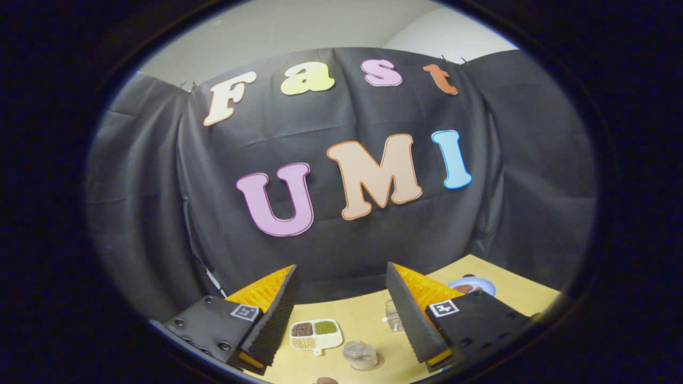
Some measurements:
How far is the wooden table at column 368, row 320 from where the picture was taken, in centimeters? Use a full sentence.
Answer: Relative to the camera, the wooden table at column 368, row 320 sits at a depth of 39.3 cm.
Quick one: depth of pixel column 320, row 286, in centimeters? Use a full sentence.
Answer: The depth of pixel column 320, row 286 is 62.7 cm.
In the actual world, pixel column 302, row 303 is how far from pixel column 320, row 286, in centimeters? Use a full sentence.
Answer: The straight-line distance between pixel column 302, row 303 and pixel column 320, row 286 is 14.6 cm.
Distance of pixel column 452, row 160 from the lens, in centimeters? Use a full sentence.
Answer: In camera coordinates, pixel column 452, row 160 has a depth of 66.9 cm.
